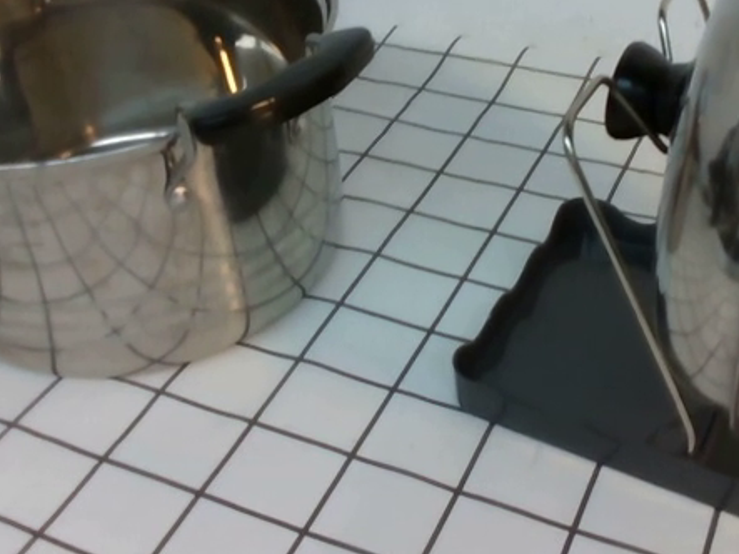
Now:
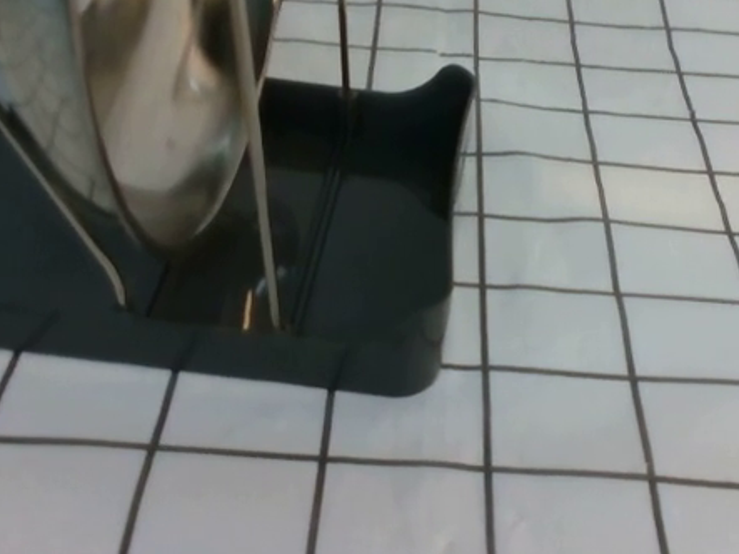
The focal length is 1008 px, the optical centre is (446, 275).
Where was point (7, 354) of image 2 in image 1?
[592, 464]
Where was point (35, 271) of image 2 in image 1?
[610, 395]
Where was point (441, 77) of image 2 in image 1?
out of view
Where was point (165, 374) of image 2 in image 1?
[710, 510]
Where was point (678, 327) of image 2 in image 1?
out of view
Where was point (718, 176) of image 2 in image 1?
out of view
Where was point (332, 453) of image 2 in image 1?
out of view
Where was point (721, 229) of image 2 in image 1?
out of view
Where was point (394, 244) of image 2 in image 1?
out of view
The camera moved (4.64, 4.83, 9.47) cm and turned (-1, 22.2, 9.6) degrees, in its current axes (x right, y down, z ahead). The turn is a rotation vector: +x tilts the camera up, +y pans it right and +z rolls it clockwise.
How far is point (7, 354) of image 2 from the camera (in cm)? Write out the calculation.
In image 1: (592, 464)
Lens distortion: small
Corrected for the turn = (592, 464) rotated by (1, -22.2, -9.6) degrees = (226, 454)
Parallax in x = 226 - 7 = 219 px
Pixels from centre = 226 - 446 = -220 px
Depth = (focal length * move right - pixels from centre * move ahead) / parallax = (1008 * 4.64 - (-220) * 9.47) / 219 = (4677.12 - (-2083.4)) / 219 = 6760.52 / 219 = 30.9 cm
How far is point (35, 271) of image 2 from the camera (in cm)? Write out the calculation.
In image 1: (610, 395)
Lens distortion: small
Corrected for the turn = (610, 395) rotated by (1, -22.2, -9.6) degrees = (233, 382)
Parallax in x = 233 - 35 = 198 px
Pixels from centre = 233 - 446 = -213 px
Depth = (focal length * move right - pixels from centre * move ahead) / parallax = (1008 * 4.64 - (-213) * 9.47) / 198 = (4677.12 - (-2017.11)) / 198 = 6694.23 / 198 = 33.8 cm
